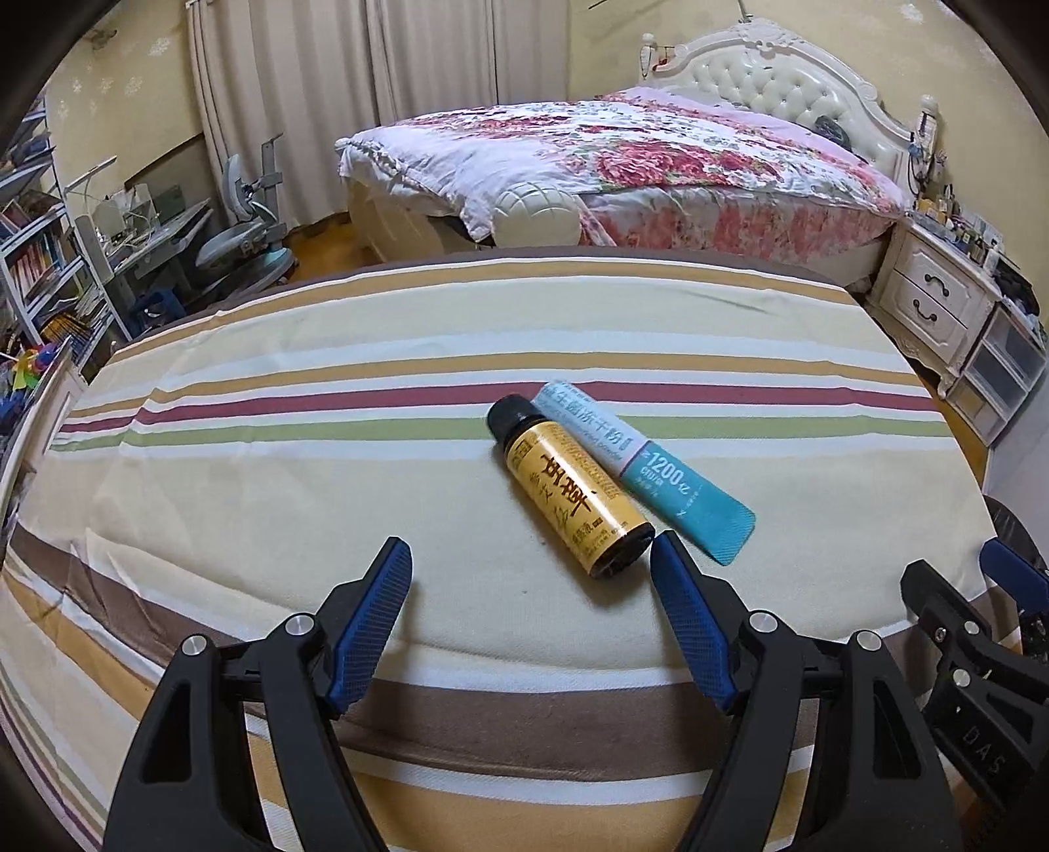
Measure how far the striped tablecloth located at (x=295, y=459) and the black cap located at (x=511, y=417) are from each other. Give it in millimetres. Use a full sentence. Taking depth into account, the striped tablecloth located at (x=295, y=459) and the black cap located at (x=511, y=417) are 98mm apart.
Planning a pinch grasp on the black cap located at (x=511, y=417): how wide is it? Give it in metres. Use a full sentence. The black cap located at (x=511, y=417) is approximately 0.02m in width.
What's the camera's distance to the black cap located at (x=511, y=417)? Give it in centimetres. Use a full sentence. The distance between the lens and the black cap located at (x=511, y=417) is 14cm.
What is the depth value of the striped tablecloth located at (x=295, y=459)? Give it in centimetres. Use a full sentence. The z-distance from the camera to the striped tablecloth located at (x=295, y=459) is 16cm.
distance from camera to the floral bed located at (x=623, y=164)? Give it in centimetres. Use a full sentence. The distance between the lens and the floral bed located at (x=623, y=164) is 43cm.
